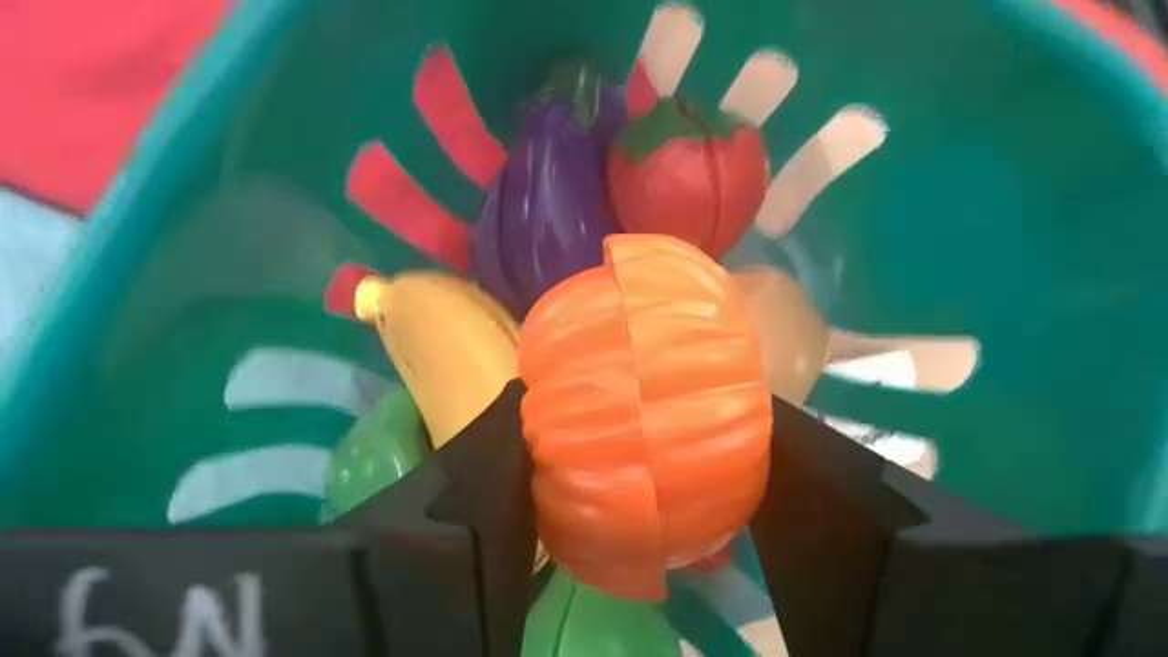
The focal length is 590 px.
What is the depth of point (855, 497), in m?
0.068
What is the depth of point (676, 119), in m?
0.155
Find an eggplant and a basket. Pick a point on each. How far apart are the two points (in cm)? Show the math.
Eggplant: pixel (544, 225), depth ~ 15.8 cm
Basket: pixel (975, 234), depth ~ 13.9 cm
Difference in the image plane ~ 10.3 cm
Depth difference = 15.8 - 13.9 = 1.9 cm
Straight-line distance = sqrt(difference in the image plane**2 + depth difference**2) = sqrt(10.3**2 + 1.9**2) = 10.5 cm
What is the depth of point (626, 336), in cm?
8.3
